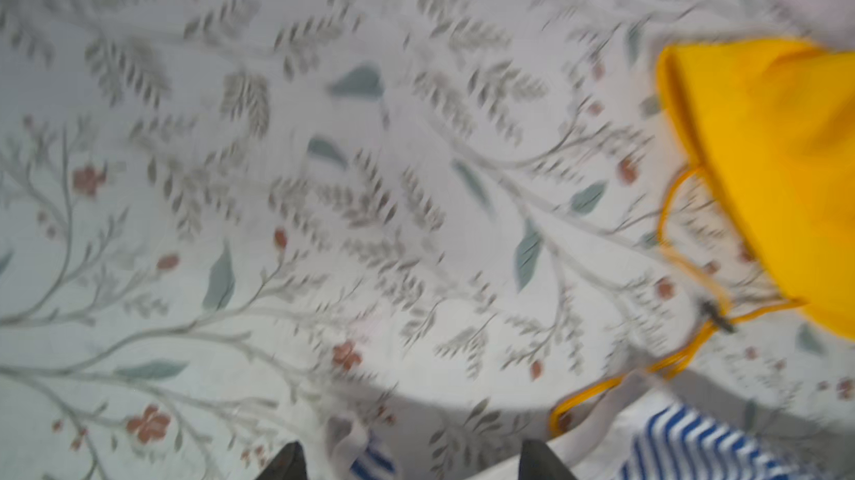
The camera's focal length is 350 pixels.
**Question:** If the arm jogs its gripper a bit to the right in the camera image, does that move it toward or away from the vivid yellow cloth hat?
**Answer:** toward

**Question:** If the vivid yellow cloth hat is the target, is a rightward correction in the camera view the wrong move?
**Answer:** no

